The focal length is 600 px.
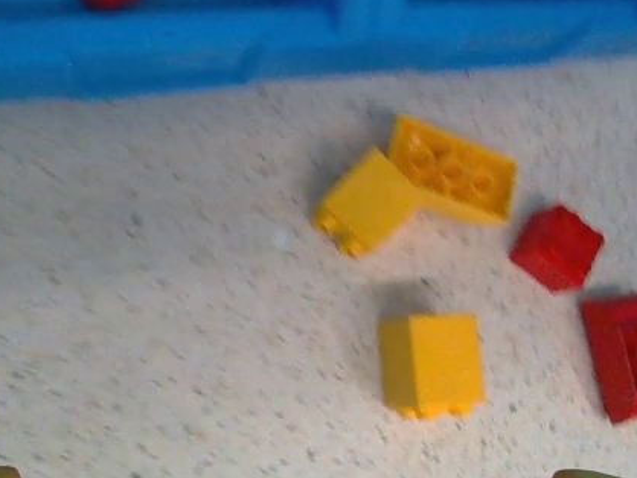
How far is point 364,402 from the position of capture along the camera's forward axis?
263 millimetres

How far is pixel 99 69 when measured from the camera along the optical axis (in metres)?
0.21

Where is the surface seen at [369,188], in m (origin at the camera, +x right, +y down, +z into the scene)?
(0.021, -0.021, 0.255)

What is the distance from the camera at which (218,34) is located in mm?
218

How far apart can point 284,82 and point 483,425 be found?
0.614 feet

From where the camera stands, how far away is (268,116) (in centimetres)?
27.8

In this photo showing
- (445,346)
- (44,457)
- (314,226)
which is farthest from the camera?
(314,226)

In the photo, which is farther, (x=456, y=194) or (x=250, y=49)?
(x=456, y=194)

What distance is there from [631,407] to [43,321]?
0.27 m

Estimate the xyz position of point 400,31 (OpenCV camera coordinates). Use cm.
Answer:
(3.1, -8.1, 24.1)

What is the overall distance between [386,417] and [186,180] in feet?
0.45

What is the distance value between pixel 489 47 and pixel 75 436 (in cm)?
24.1

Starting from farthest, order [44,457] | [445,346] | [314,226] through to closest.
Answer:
[314,226] > [445,346] > [44,457]

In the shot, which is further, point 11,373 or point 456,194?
point 456,194

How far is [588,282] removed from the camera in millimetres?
318

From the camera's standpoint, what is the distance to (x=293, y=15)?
0.750 feet

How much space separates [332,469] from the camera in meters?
0.25

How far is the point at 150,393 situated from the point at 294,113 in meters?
0.14

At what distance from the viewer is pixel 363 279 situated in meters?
0.28

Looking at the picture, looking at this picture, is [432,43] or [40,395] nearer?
[40,395]

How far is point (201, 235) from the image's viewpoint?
0.26 meters

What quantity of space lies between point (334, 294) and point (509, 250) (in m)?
0.10

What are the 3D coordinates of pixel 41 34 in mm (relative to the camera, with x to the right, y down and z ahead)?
(-92, -68, 195)
